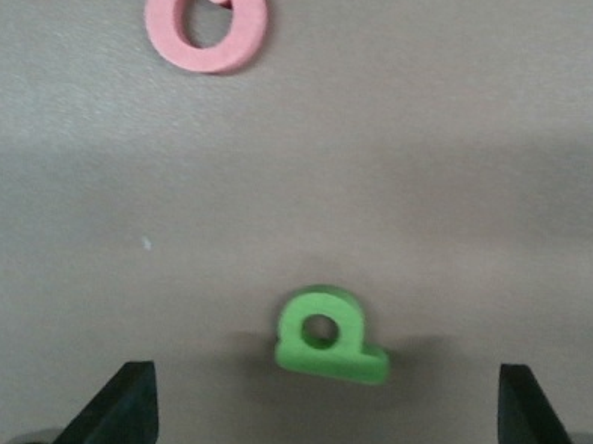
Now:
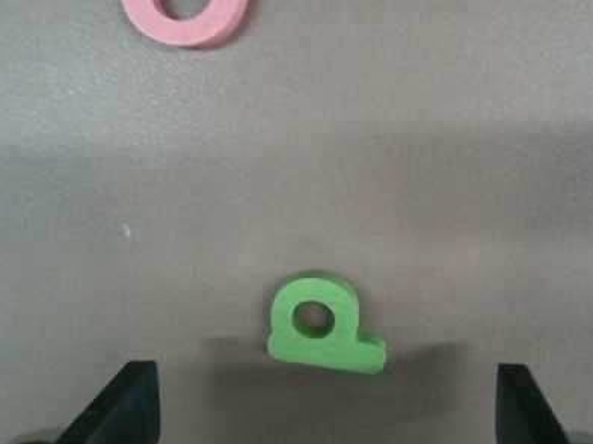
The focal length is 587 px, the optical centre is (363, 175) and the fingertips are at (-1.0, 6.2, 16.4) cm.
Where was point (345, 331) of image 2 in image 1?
[350, 343]
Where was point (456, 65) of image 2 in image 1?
[460, 95]
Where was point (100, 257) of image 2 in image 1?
[119, 267]
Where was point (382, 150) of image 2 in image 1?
[389, 173]
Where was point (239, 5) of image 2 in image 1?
[256, 35]
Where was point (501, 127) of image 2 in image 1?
[503, 153]
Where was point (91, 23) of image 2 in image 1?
[118, 48]
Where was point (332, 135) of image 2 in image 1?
[342, 157]
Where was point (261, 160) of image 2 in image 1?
[274, 180]
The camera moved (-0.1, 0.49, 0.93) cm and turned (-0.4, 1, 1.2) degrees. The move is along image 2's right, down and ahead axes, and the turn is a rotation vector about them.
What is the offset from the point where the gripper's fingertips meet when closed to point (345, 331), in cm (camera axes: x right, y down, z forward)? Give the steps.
Same point in image 1: (350, 343)
Lens distortion: small
With the camera's turn undone = (350, 343) rotated by (0.4, -1, -1.2) degrees = (343, 339)
Parallax in y = 339 - 331 = 8 px, too small to triangulate
Depth by eye ~ 15.9 cm
Right of the camera = (x - centre x) * depth / focal length = (345 - 363) * 15.9 / 587 = -0.5 cm
Down from the camera = (y - centre y) * depth / focal length = (331 - 175) * 15.9 / 587 = 4.2 cm
Offset = (right, down, depth) - fingertips = (-0.5, 4.2, 15.9) - (-1.0, 6.2, 16.4) = (0.5, -2.0, -0.5) cm
Would the fingertips close on that exact spot? no
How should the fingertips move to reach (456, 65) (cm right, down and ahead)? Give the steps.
Same point in image 1: (460, 95)
Lens distortion: small
With the camera's turn undone = (460, 95) rotated by (0.4, -1, -1.2) degrees = (448, 89)
Parallax in y = 89 - 65 = 24 px
Pixels from centre = 89 - 175 = -86 px
Depth = (focal length * move down - pixels from centre * move ahead) / parallax = (587 * 0.49 - (-86) * 0.93) / 24 = (287.63 - (-79.98)) / 24 = 367.61 / 24 = 15.3 cm
Right of the camera = (x - centre x) * depth / focal length = (456 - 363) * 15.3 / 587 = 2.4 cm
Down from the camera = (y - centre y) * depth / focal length = (65 - 175) * 15.3 / 587 = -2.9 cm
Offset = (right, down, depth) - fingertips = (2.4, -2.9, 15.3) - (-1.0, 6.2, 16.4) = (3.4, -9.1, -1.1) cm
Would the fingertips close on that exact spot? no
